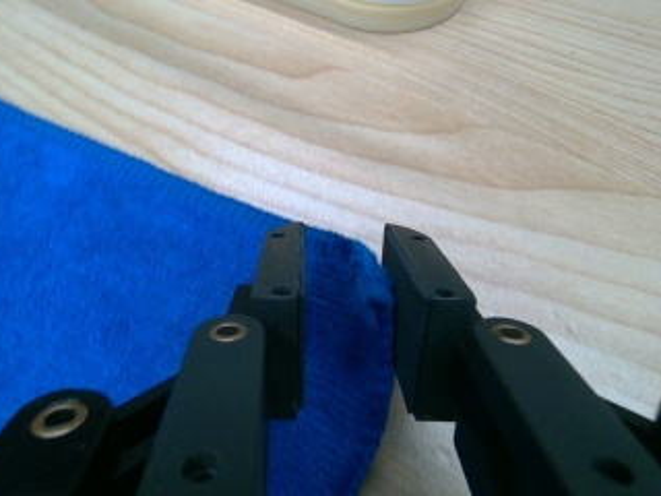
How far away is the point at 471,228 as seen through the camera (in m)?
0.124

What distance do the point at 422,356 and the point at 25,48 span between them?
18.0 cm

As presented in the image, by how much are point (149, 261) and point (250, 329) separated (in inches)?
1.73

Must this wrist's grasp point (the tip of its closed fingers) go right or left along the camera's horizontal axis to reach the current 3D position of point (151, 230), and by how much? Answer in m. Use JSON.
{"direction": "left", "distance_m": 0.044}

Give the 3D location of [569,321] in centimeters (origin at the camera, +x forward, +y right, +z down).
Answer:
(11.2, 5.8, 1.8)

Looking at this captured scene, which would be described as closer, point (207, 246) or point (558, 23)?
point (207, 246)

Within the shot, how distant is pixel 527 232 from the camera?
12.4cm

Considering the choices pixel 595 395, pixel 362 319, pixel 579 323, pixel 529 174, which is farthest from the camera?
pixel 529 174

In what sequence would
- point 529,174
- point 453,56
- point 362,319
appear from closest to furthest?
point 362,319
point 529,174
point 453,56

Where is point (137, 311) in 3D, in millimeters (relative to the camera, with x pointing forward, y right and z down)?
(93, -41, 13)

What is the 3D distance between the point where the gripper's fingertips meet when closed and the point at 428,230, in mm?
28

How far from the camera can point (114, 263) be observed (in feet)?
0.322

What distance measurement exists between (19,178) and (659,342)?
164 mm

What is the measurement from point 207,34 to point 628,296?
15.9cm

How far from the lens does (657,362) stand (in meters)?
0.107

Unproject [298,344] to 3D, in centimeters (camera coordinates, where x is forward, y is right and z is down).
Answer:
(7.1, -0.5, 1.5)

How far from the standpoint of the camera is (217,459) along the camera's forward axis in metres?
0.045

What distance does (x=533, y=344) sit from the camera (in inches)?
2.61

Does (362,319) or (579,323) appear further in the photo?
(579,323)

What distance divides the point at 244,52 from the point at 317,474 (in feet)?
0.456

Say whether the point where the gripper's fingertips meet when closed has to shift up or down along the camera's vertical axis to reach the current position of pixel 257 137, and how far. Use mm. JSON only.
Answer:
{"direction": "up", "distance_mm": 41}

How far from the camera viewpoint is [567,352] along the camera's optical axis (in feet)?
0.353

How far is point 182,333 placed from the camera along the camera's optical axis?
0.298ft

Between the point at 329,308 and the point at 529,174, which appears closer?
the point at 329,308

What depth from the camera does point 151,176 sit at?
11.3 centimetres

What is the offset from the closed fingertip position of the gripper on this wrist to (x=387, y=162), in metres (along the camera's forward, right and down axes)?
(0.022, 0.014, -0.032)

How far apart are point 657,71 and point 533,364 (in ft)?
0.491
